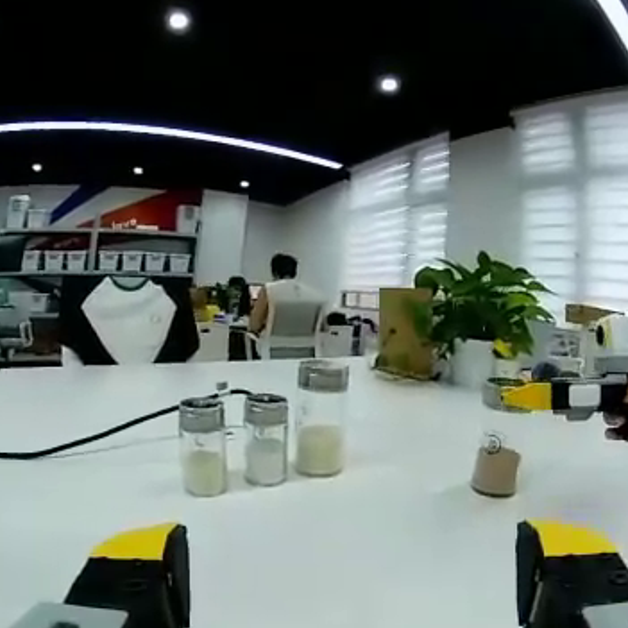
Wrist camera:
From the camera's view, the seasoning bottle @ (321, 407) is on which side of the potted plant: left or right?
Left
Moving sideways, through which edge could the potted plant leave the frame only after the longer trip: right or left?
Left
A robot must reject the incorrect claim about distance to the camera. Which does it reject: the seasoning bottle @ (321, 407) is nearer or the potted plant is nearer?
The potted plant is nearer
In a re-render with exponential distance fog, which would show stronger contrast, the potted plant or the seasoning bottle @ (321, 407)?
The seasoning bottle
